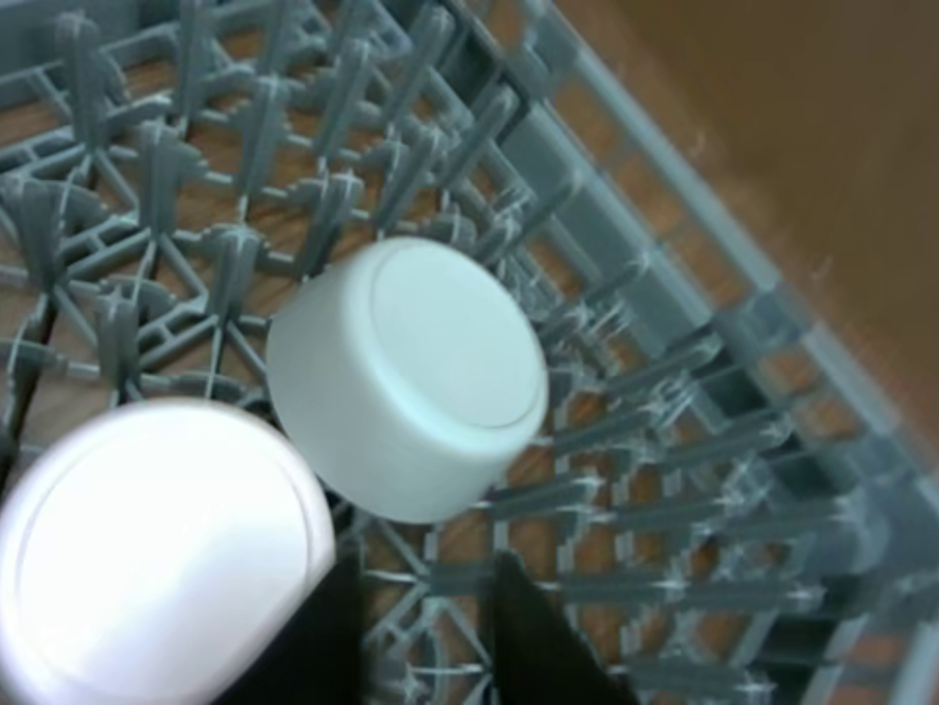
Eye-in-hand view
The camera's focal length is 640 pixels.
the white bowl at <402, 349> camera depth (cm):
21.2
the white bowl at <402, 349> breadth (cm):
9.6
